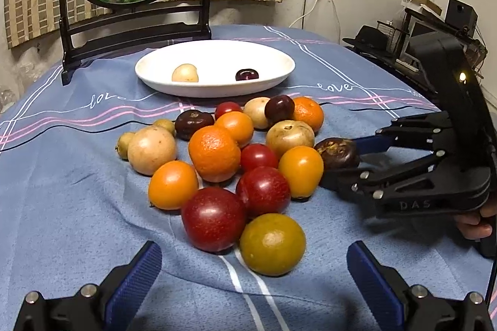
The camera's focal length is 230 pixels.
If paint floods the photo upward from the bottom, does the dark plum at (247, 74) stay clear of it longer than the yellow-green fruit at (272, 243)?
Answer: yes
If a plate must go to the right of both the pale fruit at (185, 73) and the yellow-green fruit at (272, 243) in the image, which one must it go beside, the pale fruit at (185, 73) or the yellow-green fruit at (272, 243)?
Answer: the yellow-green fruit
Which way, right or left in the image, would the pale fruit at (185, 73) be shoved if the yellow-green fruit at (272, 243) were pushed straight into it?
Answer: left
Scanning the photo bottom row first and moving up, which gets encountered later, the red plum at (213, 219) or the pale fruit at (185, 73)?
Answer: the pale fruit
